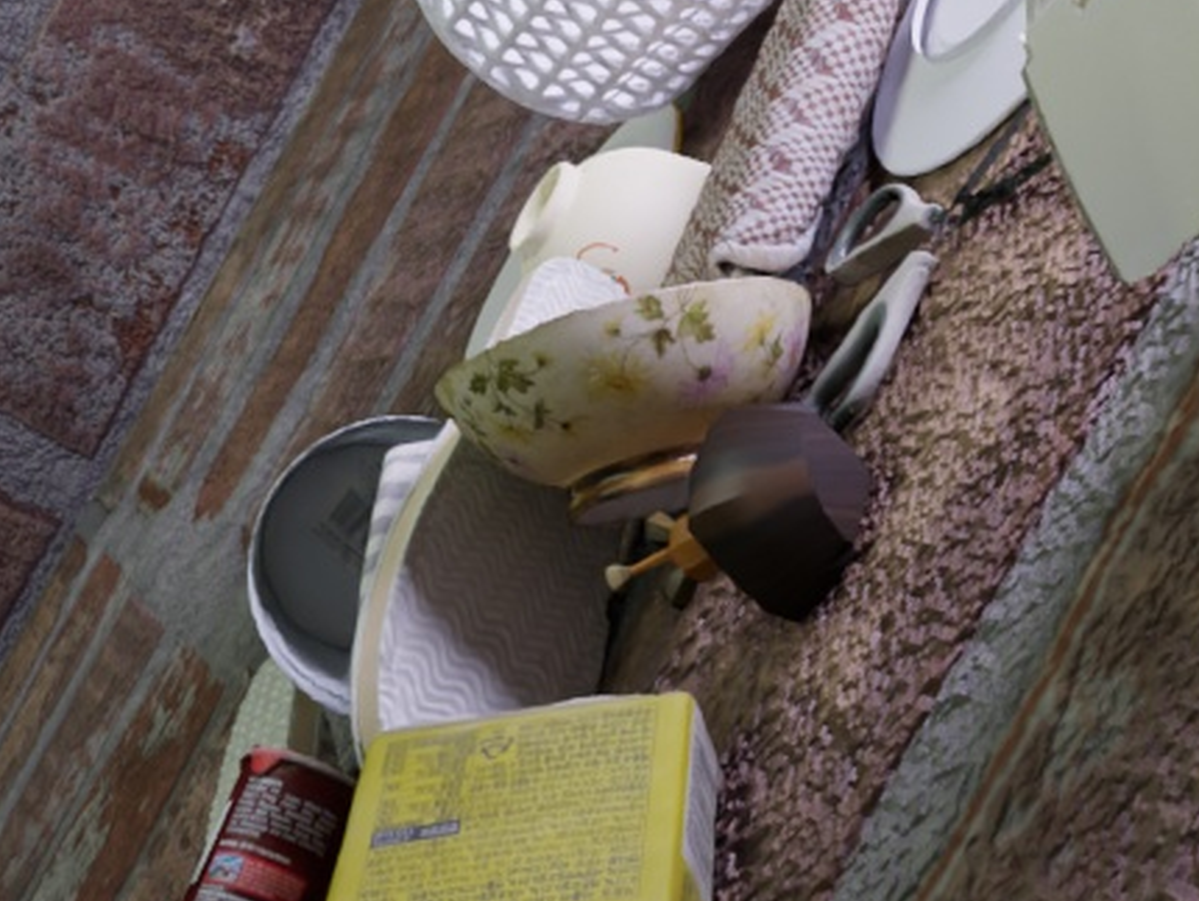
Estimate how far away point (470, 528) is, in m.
0.999
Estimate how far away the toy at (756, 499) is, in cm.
86.4
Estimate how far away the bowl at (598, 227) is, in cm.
118.7
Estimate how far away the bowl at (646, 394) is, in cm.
95.6
